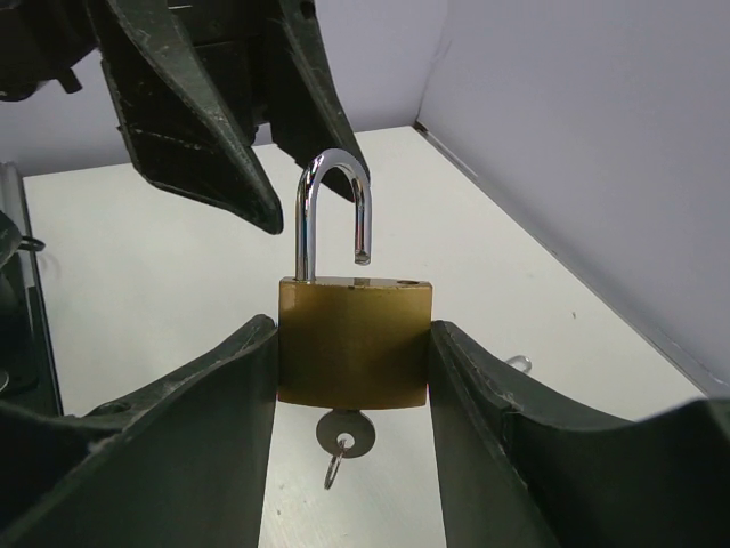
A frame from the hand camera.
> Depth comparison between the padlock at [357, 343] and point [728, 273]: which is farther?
Point [728, 273].
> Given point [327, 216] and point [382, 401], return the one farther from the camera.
Point [327, 216].
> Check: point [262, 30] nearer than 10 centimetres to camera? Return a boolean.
False
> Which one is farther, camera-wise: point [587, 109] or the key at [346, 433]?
Point [587, 109].
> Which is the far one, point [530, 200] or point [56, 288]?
Point [530, 200].
